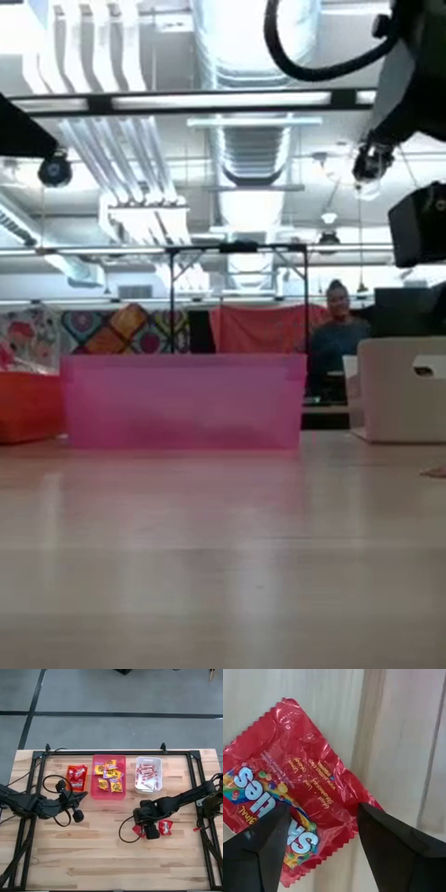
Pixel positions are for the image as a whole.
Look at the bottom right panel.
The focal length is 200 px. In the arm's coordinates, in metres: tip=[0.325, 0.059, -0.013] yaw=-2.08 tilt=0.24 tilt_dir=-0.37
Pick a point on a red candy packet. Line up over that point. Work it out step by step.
Red candy packet: pixel (281, 790)
Spot straight below the gripper: (328, 813)
Error right in the picture: about -0.023 m
Error up in the picture: about 0.015 m
Picture right, in the arm's axes = (cos(yaw), sin(yaw)) = (cos(-2.08), sin(-2.08)) = (-0.487, -0.873)
Picture up, in the arm's axes = (-sin(yaw), cos(yaw)) = (0.873, -0.487)
Move = error right * picture right + error up * picture up = -0.023 * (-0.487, -0.873) + 0.015 * (0.873, -0.487) = (0.024, 0.013) m
Target = tip + move = (0.325, 0.059) + (0.024, 0.013) = (0.349, 0.072) m
Length of the move = sqrt(0.024^2 + 0.013^2) = 0.027 m
Lined up already (within 0.02 m)? 0.027 >= 0.02, so no
